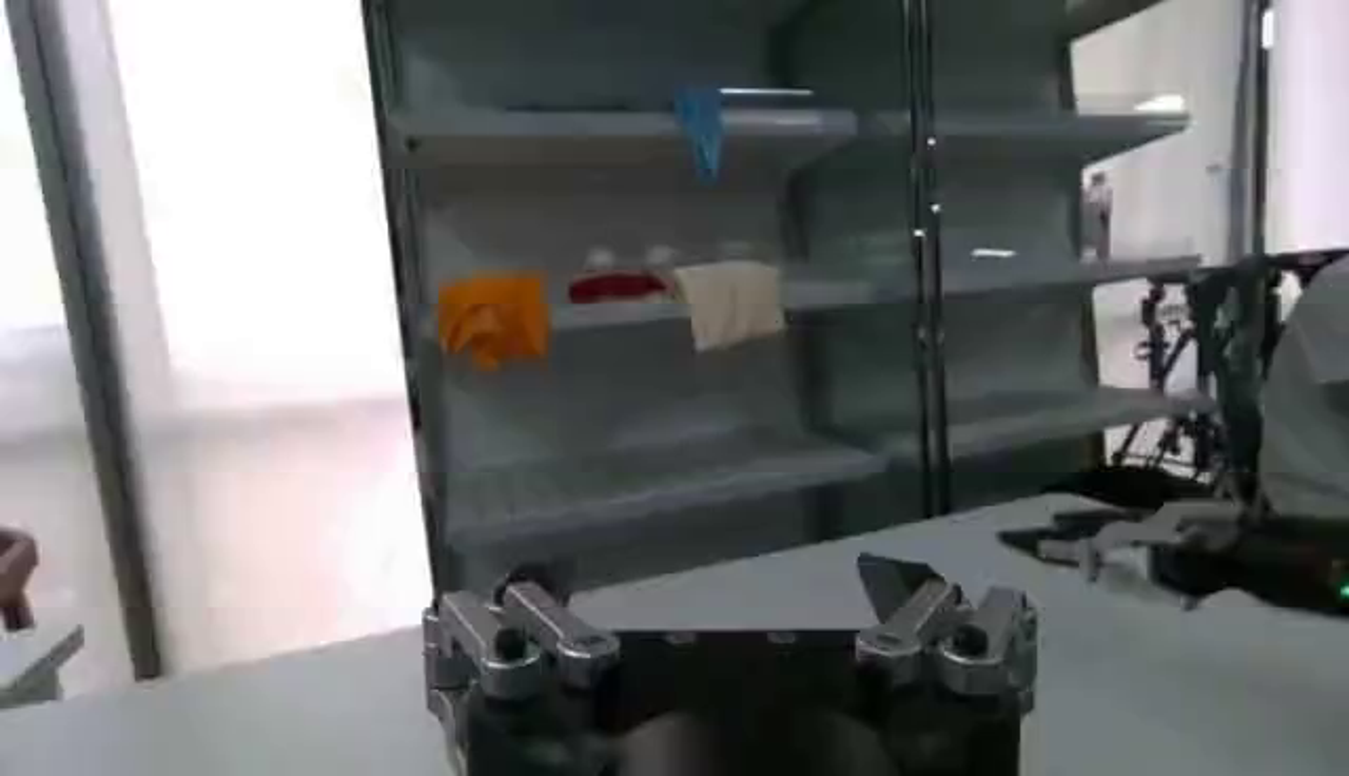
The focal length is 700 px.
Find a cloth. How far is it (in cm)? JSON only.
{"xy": [728, 289], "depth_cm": 132.4}
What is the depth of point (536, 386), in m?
1.587
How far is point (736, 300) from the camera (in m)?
1.329
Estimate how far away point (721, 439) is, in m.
1.698
